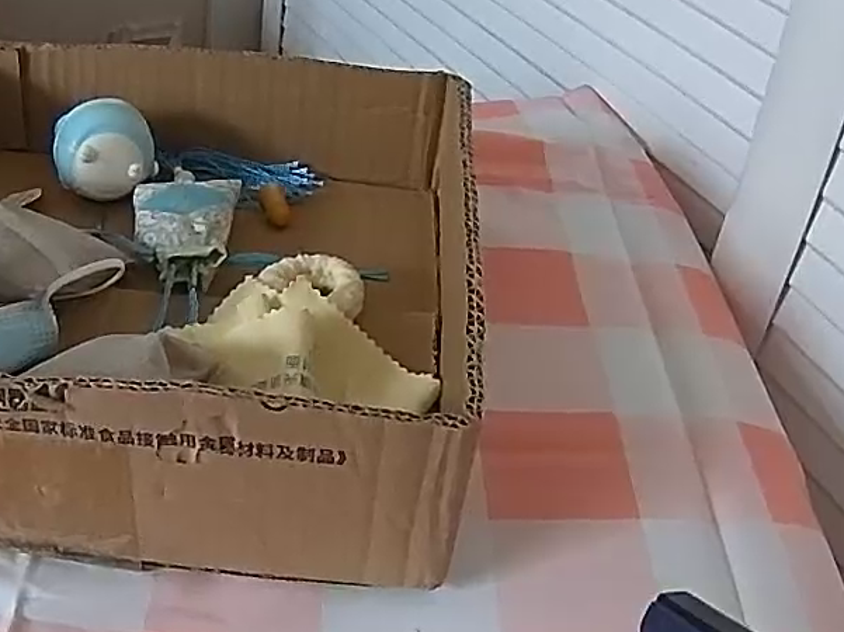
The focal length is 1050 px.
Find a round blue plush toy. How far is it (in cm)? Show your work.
Position in the image: (104, 146)
Endpoints: (94, 99), (111, 200)
Size in pixels = √((111 - 94)² + (200 - 99)²) = 102 px
Physical size ≈ 4.7 cm
Distance from the camera = focal length · physical size / size in pixels = 1050 · 4.7 / 102 = 48.4 cm
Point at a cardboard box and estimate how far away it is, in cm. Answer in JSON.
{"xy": [190, 476], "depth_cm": 30.4}
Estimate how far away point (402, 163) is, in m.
0.508
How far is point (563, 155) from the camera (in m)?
0.566
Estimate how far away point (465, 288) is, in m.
0.350
